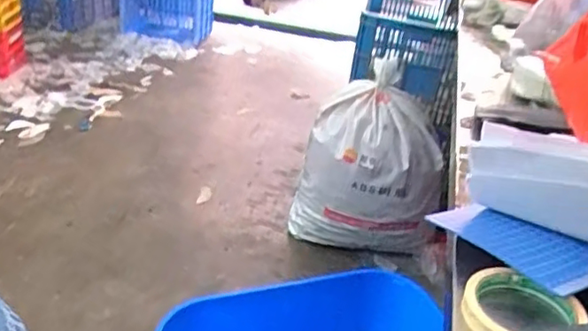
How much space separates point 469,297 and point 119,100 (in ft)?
7.411

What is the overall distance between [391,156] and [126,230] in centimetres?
77.1

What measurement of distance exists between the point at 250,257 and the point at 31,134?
108.4 cm

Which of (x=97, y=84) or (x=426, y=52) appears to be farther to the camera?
(x=97, y=84)

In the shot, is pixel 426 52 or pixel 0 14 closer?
pixel 426 52

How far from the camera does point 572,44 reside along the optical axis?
23.17 inches

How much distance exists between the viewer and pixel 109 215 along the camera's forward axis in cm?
180.5

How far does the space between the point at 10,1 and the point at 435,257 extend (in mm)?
1943

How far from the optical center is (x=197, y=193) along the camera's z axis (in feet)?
6.174

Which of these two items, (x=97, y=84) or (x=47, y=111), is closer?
(x=47, y=111)

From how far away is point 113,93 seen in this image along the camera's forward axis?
2603mm

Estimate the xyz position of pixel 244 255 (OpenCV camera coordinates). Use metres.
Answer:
(-0.142, 0.259, 1.707)

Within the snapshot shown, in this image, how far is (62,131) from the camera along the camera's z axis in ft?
7.427

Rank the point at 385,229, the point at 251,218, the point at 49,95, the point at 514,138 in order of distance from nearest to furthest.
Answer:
the point at 514,138 < the point at 385,229 < the point at 251,218 < the point at 49,95

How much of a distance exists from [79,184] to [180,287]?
751 mm

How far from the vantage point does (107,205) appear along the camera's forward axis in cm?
188.0

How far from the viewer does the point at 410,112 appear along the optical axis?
1551 mm

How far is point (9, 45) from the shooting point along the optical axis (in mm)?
2396

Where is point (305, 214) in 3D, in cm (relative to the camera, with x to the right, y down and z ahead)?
(3.5, 14.4, 172.9)

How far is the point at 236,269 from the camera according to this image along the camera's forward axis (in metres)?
1.649

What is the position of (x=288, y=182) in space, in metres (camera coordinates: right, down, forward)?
(-0.021, 0.062, 2.118)

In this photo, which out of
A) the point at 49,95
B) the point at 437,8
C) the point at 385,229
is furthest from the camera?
the point at 49,95

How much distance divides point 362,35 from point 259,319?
1001 mm
